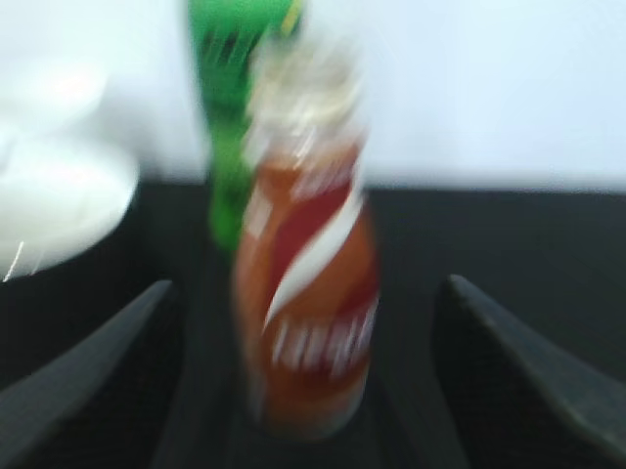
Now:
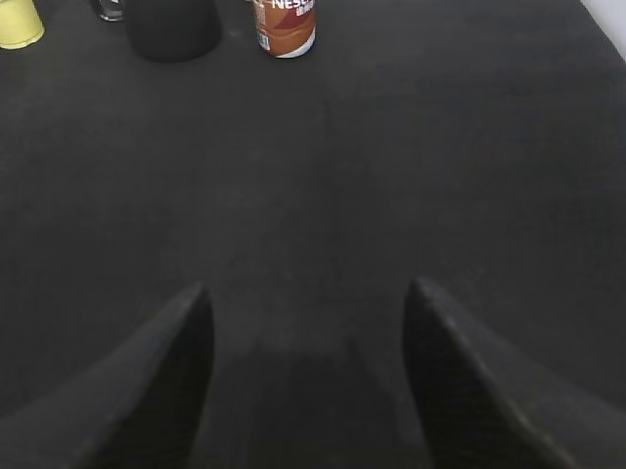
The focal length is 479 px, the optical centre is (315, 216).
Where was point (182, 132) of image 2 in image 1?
out of view
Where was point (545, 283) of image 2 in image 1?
out of view
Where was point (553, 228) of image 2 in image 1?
out of view
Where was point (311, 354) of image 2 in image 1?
out of view
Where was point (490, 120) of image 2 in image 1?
out of view
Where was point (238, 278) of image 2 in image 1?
out of view
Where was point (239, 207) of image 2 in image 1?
out of view
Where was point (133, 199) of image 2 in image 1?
out of view
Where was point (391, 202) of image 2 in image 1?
out of view
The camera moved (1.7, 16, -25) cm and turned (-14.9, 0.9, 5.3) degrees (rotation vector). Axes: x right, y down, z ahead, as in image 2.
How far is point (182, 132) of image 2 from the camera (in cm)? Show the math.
Same point in image 1: out of view, so can't triangulate
Depth: about 36.1 cm
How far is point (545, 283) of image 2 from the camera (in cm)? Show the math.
Same point in image 1: out of view, so can't triangulate
Depth: about 27.3 cm
